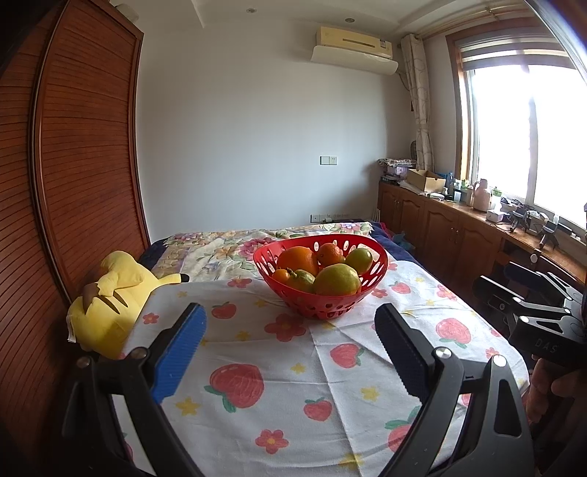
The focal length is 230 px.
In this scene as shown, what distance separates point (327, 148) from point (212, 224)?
1.385m

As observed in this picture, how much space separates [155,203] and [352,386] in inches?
93.32

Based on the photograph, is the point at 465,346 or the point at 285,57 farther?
the point at 285,57

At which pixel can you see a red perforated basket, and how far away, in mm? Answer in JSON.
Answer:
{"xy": [323, 308], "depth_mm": 329}

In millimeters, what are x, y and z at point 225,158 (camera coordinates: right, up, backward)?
(-620, 794, -1955)

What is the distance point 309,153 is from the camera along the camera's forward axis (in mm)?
2055

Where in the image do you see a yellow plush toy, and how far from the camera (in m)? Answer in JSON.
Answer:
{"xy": [109, 297], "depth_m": 0.474}

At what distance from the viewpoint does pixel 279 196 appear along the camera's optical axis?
2186mm

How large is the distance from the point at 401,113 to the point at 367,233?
161.7 centimetres

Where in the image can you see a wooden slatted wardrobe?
(73, 184)

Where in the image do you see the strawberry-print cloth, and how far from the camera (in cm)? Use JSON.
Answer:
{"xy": [279, 371], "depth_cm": 27.9}

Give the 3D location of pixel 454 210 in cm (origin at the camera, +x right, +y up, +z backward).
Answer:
(112.6, 22.6, -125.3)

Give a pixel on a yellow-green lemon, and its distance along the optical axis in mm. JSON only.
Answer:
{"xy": [337, 279], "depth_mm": 308}

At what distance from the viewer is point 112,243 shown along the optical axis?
799mm

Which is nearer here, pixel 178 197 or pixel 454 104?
pixel 454 104

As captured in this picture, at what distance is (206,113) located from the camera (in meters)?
1.737

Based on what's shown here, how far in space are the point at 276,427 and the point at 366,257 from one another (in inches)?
12.77

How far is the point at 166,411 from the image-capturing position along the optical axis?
194mm

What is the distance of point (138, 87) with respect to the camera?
1.445 metres

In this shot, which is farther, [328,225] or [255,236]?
[328,225]

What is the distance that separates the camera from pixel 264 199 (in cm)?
217.7

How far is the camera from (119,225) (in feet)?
2.838
